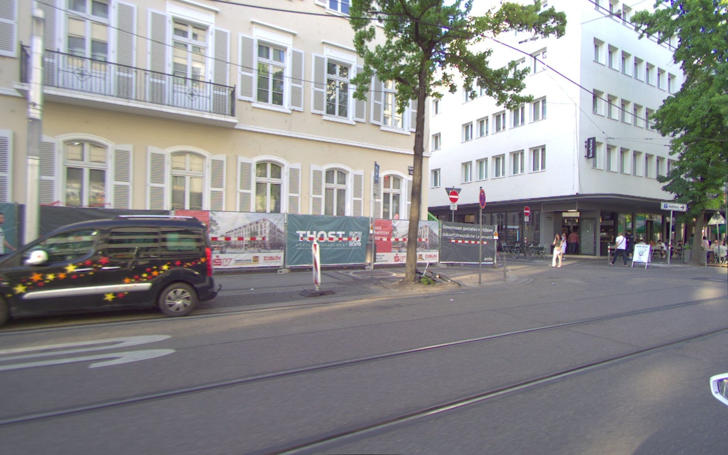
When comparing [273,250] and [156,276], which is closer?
[156,276]

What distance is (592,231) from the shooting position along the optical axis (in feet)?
78.7

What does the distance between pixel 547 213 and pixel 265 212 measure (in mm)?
19985

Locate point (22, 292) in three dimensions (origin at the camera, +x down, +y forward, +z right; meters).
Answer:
(0.94, 5.93, -5.48)

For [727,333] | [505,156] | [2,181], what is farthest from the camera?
[505,156]

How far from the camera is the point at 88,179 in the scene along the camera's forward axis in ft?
36.0

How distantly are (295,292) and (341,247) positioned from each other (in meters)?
5.16

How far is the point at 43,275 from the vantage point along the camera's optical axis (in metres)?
6.08

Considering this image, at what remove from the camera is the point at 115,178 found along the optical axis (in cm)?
1108

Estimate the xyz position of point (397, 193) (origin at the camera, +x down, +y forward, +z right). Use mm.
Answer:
(-1552, 16457, 1343)

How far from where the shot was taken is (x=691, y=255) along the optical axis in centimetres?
2104

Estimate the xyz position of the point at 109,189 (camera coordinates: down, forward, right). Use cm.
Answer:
(-115, 1099, -759)

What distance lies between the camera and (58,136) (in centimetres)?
1044

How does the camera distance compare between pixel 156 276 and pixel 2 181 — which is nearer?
pixel 156 276

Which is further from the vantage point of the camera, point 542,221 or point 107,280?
point 542,221

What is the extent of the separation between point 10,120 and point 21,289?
669cm

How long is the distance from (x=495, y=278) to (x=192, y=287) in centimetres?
926

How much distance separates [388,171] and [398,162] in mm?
608

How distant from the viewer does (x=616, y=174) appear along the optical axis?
24.9 meters

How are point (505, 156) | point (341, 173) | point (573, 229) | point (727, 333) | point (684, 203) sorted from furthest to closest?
point (573, 229) → point (505, 156) → point (684, 203) → point (341, 173) → point (727, 333)

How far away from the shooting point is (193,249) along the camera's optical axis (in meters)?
7.09

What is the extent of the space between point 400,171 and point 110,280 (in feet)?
39.1

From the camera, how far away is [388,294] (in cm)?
936
